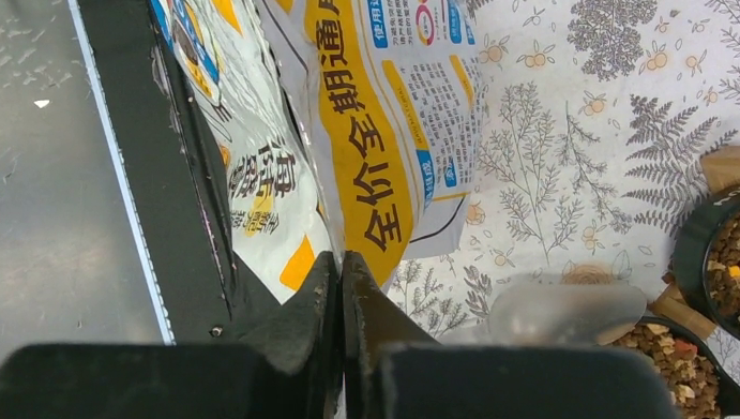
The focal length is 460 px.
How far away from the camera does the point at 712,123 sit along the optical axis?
0.390 metres

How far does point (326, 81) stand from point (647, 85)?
34.0 cm

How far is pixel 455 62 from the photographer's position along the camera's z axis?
23.5cm

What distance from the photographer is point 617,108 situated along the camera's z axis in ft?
1.278

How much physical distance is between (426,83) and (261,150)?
8.0cm

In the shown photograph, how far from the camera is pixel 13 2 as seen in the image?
380mm

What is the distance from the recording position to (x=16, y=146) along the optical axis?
39.5 cm

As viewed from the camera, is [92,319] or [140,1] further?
[92,319]

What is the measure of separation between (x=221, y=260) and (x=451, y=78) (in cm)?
27.2

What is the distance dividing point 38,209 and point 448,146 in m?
0.388

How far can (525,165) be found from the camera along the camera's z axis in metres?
0.396

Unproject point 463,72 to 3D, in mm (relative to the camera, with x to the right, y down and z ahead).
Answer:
(47, -70, 239)

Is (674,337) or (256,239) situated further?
(674,337)

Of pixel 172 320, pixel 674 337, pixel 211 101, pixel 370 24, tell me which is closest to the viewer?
pixel 370 24

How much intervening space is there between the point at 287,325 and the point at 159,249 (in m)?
0.365

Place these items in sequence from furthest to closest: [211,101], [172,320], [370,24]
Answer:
[172,320] > [211,101] > [370,24]

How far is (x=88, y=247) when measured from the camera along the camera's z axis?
0.406 meters

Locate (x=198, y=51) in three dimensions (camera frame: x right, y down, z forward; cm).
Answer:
(-7.5, -6.9, 19.8)

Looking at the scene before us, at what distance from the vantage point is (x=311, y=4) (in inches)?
5.95

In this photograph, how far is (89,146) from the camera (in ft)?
1.294

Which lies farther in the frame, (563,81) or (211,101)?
(563,81)

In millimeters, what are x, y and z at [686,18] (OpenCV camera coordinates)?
(254, -153, 380)

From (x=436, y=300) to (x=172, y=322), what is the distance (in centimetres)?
23.9
